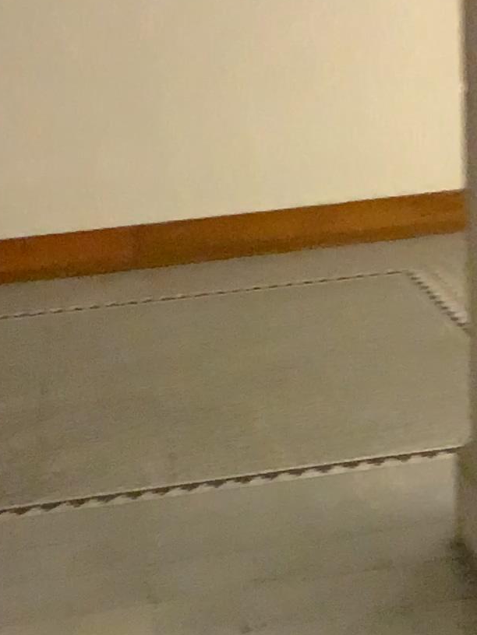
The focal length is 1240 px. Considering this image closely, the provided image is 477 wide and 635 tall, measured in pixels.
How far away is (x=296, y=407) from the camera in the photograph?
165 inches

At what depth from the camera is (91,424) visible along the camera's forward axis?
13.8ft

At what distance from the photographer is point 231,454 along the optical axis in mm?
3851

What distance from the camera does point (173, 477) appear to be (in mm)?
3726

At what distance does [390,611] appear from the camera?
2871mm
